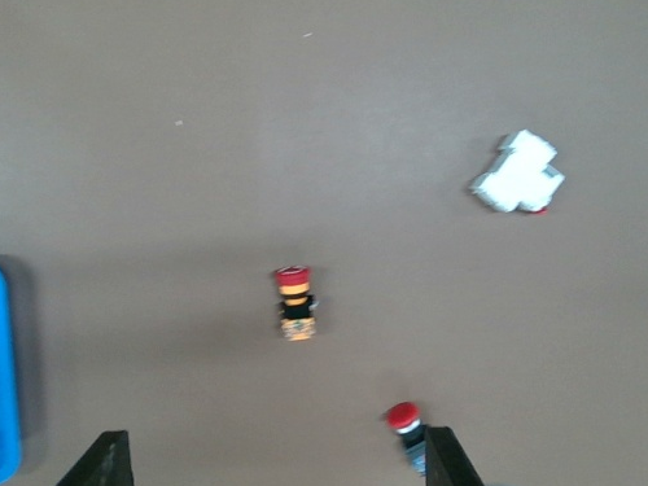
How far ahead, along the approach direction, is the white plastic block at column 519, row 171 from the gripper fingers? Looking down the gripper's axis, the fingertips are behind the white plastic block at column 519, row 171 by 0.37 m.
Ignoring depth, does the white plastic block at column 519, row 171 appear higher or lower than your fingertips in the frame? The white plastic block at column 519, row 171 is higher in the frame.
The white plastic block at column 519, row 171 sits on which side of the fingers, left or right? With the gripper as reference, the white plastic block at column 519, row 171 sits to the right.
